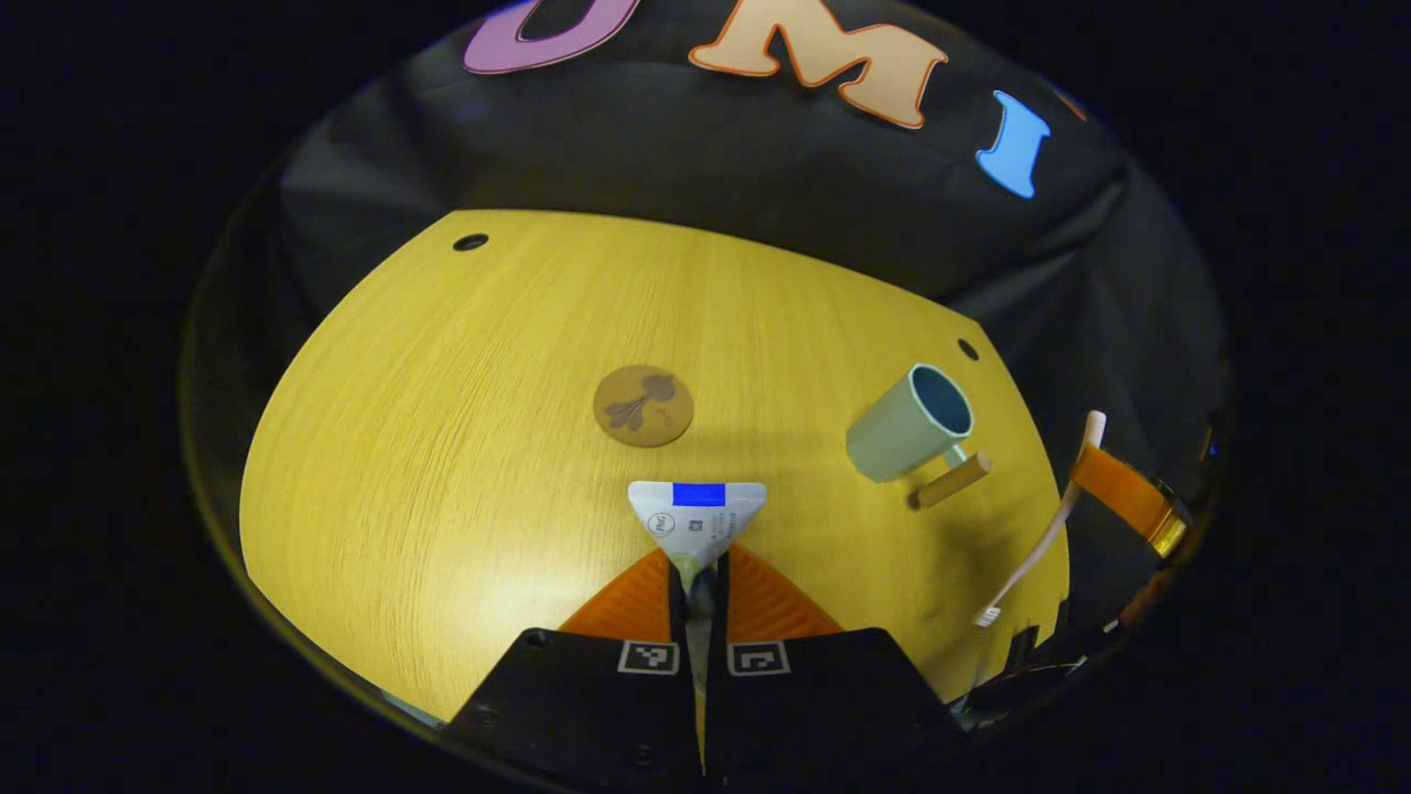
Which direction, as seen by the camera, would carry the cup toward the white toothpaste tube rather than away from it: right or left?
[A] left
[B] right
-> A
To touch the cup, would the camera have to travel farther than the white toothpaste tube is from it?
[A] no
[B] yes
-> B
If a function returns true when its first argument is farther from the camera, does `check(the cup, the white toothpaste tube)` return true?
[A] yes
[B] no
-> A
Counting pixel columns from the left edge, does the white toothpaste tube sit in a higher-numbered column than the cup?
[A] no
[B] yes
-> A
